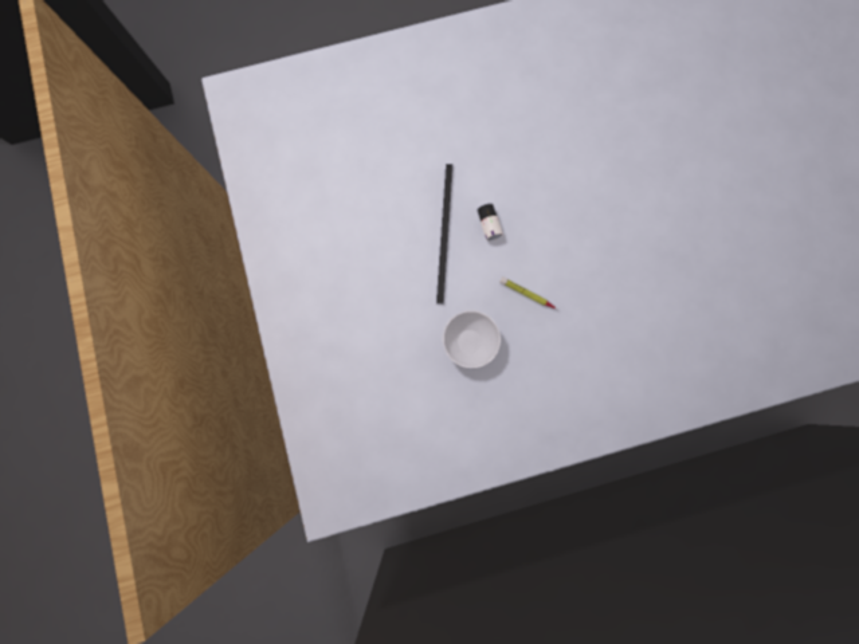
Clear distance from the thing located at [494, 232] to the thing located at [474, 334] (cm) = 14.3
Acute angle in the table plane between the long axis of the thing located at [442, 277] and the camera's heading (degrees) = 5
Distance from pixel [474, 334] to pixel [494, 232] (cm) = 19.0
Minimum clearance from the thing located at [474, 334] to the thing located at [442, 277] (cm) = 4.2
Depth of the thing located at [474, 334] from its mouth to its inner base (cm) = 4.1
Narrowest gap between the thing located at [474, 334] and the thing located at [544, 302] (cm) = 7.8
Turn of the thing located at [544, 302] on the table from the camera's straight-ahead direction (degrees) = 61
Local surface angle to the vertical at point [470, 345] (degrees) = 89
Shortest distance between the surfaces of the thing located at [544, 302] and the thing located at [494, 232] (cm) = 7.4
